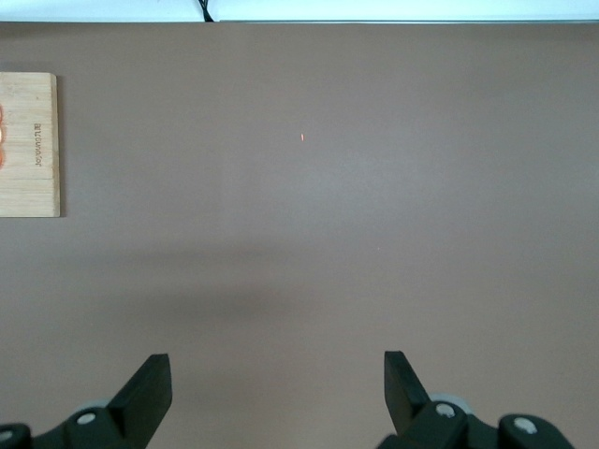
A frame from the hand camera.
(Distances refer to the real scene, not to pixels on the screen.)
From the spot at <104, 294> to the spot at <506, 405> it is 738 millimeters.
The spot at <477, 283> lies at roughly 632 millimeters from the camera.
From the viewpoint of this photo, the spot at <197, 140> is 614 millimeters away.
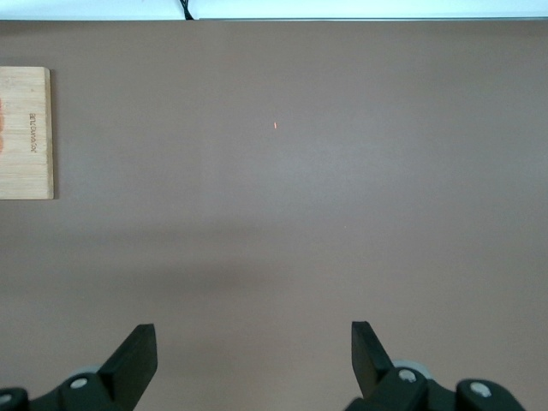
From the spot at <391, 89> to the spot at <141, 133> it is 472 millimeters.
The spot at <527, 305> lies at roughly 638 millimeters from the camera.
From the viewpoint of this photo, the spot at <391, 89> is 616 millimeters away.
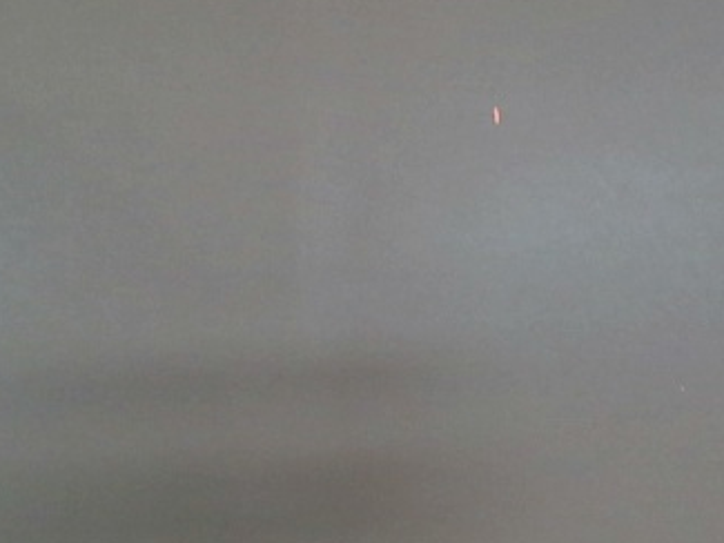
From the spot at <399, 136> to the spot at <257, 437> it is 232 millimeters.
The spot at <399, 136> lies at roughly 604 millimeters from the camera.
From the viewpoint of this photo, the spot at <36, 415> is 633 millimeters away.
